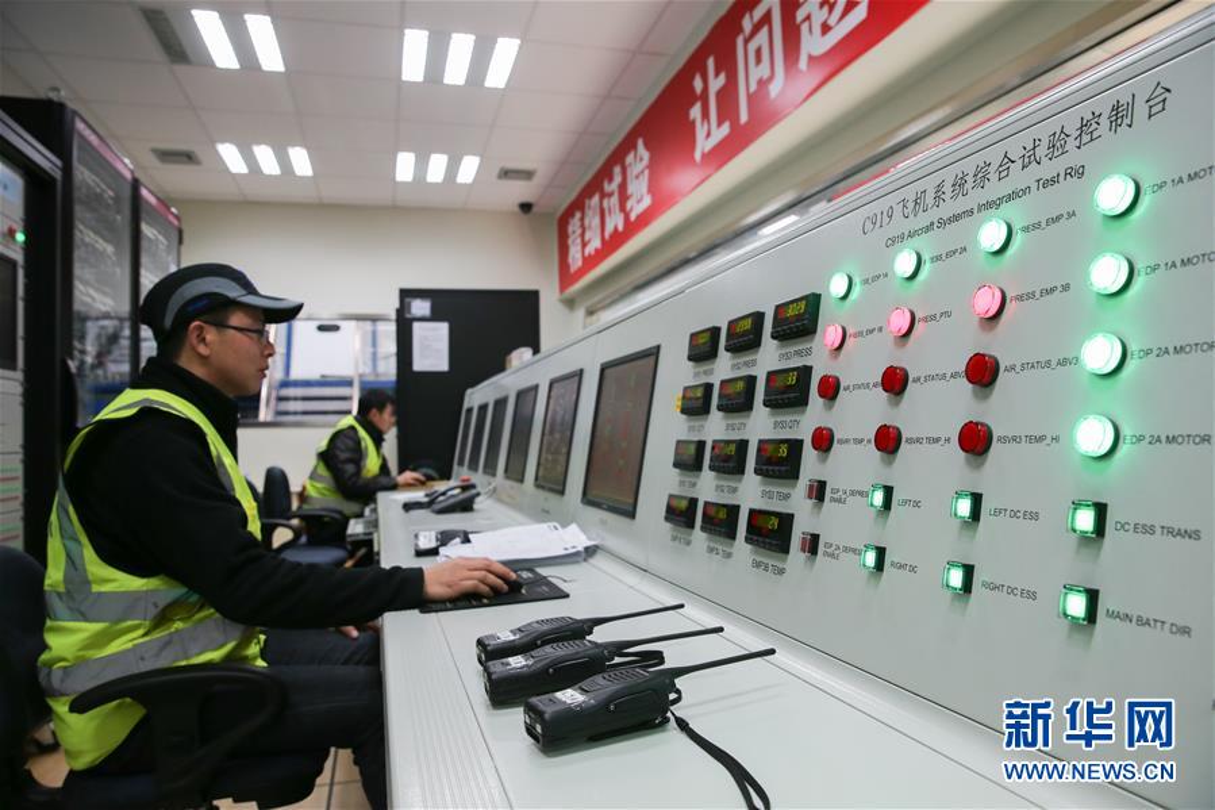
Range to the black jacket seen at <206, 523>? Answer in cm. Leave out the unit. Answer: 116.1
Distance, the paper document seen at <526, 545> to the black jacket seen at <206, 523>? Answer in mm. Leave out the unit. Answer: 537
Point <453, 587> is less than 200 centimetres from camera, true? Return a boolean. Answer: true
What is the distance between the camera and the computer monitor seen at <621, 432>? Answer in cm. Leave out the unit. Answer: 150.3
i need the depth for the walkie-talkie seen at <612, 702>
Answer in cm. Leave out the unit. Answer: 76.0
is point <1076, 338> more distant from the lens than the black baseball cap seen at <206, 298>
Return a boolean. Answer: false
